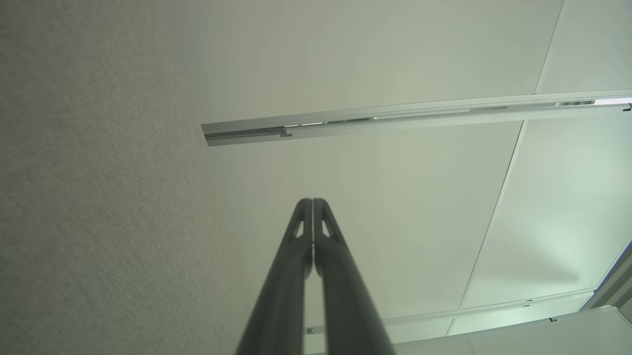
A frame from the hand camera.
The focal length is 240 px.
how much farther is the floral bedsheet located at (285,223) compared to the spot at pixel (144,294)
I'd need a view that shows the floral bedsheet, and this one doesn't.

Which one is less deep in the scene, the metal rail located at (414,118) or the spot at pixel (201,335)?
The spot at pixel (201,335).

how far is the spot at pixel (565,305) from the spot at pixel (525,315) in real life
11.1 inches.

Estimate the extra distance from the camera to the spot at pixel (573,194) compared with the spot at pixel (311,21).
14.5 inches.

